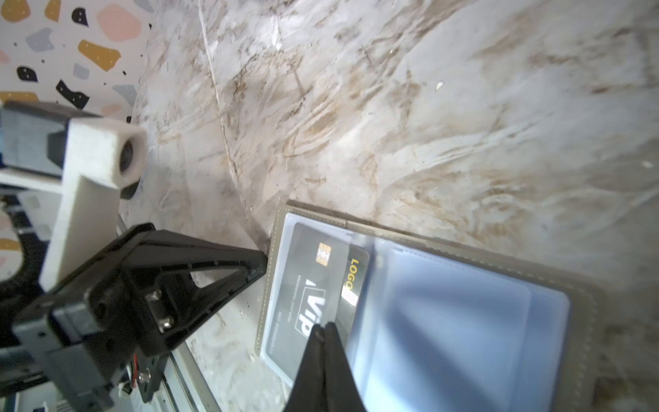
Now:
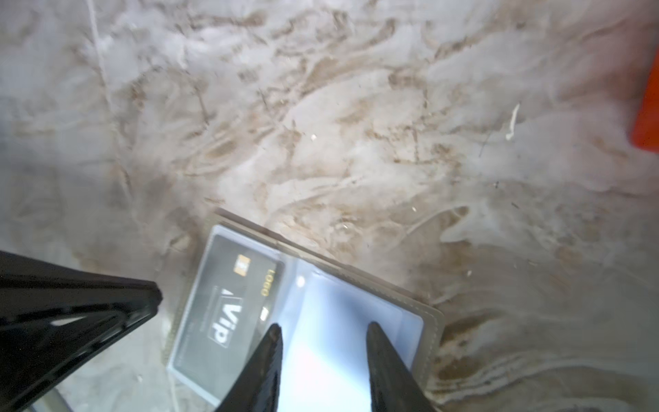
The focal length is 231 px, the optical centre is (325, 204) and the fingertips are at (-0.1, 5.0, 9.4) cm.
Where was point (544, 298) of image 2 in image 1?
out of view
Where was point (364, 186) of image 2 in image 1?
[531, 139]
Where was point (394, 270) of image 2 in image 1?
[604, 265]
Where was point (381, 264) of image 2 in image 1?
[573, 255]
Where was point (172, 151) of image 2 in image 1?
[271, 135]
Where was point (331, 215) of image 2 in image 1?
[473, 186]
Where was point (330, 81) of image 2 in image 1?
[460, 4]
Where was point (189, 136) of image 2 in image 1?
[287, 116]
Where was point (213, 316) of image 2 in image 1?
[299, 307]
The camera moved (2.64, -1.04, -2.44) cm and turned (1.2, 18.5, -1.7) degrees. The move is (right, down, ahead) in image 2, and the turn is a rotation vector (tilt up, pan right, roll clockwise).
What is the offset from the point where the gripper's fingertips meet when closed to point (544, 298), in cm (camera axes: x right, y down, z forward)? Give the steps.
Same point in image 1: out of view, so can't triangulate
Estimated depth ≈ 10.8 cm
Right of the camera ≈ 10.3 cm
Down from the camera ≈ 4.1 cm
From the fingertips = (right, down, depth) − fingertips = (10.3, 4.1, 10.8) − (-0.1, 5.0, 9.4) = (10.4, -0.9, 1.4) cm
Between the fingers? no
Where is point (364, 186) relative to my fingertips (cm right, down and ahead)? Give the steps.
Same point in image 1: (531, 139)
Lens distortion: small
Without the rotation = (531, 139) rotated by (-1.2, -18.5, 1.7) degrees = (425, 160)
Disparity in x = 425 − 364 = 61 px
Pixels from centre = 425 − 325 = 100 px
Depth = (focal length × move right − pixels from centre × move ahead) ÷ disparity = (231 × 2.64 − 100 × (-2.44)) ÷ 61 = (609.84 − (-244)) ÷ 61 = 853.84 ÷ 61 = 14.0 cm
Right of the camera = (x − centre x) × depth ÷ focal length = (364 − 325) × 14.0 ÷ 231 = 2.4 cm
Down from the camera = (y − centre y) × depth ÷ focal length = (186 − 204) × 14.0 ÷ 231 = -1.1 cm
From the fingertips = (right, down, depth) − fingertips = (2.4, -1.1, 14.0) − (-0.1, 5.0, 9.4) = (2.5, -6.1, 4.6) cm
Between the fingers? no
